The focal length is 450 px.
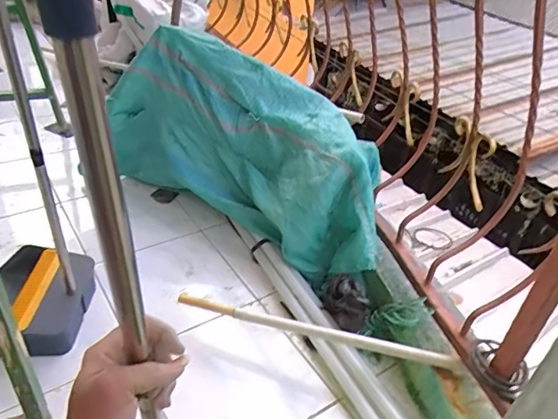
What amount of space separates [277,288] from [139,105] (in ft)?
2.212

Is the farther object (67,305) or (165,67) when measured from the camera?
(165,67)

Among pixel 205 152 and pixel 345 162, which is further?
pixel 205 152

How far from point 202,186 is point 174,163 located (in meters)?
0.119

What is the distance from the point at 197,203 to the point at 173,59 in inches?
16.58

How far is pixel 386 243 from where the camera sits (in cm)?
108.1

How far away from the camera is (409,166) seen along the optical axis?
1107 millimetres

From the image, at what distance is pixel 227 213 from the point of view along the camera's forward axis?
128.8 cm

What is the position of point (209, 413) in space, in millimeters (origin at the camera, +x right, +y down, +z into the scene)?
(-128, 377, 837)

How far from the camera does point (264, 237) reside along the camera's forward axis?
1.221 meters

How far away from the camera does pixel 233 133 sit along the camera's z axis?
49.00 inches

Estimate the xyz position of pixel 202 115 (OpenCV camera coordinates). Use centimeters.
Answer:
(-21.7, -26.6, 127.6)

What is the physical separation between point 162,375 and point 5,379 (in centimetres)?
74.1

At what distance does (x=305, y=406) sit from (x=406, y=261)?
37.6 centimetres

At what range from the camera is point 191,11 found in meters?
2.284

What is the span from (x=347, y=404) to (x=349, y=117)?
73.6cm

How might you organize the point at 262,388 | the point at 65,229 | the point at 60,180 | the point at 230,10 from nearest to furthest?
the point at 262,388 → the point at 65,229 → the point at 60,180 → the point at 230,10

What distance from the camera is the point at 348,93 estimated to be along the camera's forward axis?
1.442m

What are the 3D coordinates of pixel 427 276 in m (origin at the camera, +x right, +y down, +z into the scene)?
(0.305, 0.137, 0.927)

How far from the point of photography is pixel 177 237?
1278mm

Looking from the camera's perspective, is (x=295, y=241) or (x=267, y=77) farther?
(x=267, y=77)

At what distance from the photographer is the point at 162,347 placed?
359mm

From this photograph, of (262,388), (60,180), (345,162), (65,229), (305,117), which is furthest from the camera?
(60,180)
